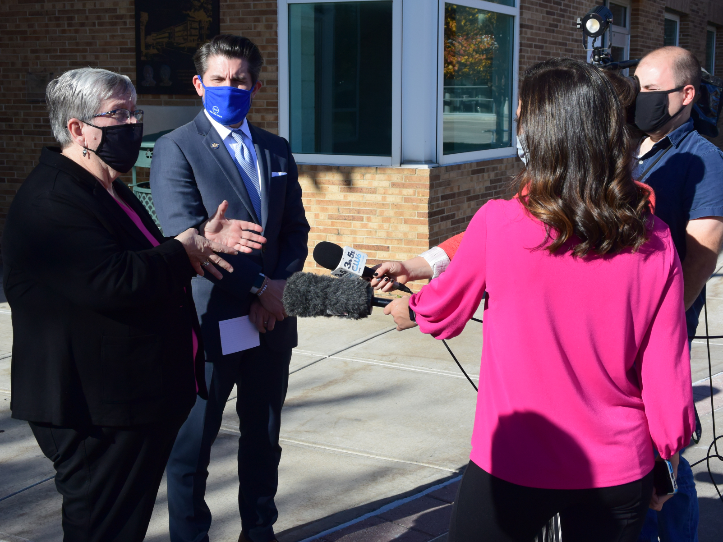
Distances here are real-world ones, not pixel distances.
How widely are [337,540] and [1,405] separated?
2709 mm

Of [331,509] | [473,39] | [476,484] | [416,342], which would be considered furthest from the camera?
[473,39]

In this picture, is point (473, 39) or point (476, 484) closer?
point (476, 484)

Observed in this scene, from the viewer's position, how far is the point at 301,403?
4.90 m

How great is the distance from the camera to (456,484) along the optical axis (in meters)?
3.79

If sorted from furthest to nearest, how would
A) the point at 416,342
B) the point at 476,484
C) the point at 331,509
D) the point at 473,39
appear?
the point at 473,39 → the point at 416,342 → the point at 331,509 → the point at 476,484

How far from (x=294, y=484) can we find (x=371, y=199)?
420 centimetres

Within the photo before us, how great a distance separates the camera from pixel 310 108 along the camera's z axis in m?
8.02

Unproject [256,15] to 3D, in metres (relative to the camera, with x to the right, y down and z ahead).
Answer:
(-1.10, -2.69, 7.86)

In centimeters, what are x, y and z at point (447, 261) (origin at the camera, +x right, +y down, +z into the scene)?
(30, -3, 261)

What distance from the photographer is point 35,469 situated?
3950 mm

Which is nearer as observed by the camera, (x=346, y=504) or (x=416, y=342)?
(x=346, y=504)

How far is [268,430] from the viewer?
3.15m

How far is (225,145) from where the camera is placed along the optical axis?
10.4 ft

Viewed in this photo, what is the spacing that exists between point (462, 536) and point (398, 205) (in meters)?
5.65

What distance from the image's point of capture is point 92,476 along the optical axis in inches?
91.0

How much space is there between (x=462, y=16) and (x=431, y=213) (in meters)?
2.30

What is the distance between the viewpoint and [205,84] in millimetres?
3326

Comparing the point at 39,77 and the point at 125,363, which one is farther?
the point at 39,77

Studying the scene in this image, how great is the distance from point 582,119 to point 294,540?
2293 millimetres

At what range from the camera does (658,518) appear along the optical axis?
2.85 meters

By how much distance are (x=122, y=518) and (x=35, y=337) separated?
0.63 m

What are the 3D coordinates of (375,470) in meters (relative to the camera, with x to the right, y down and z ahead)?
(0.07, 1.06, 3.94)
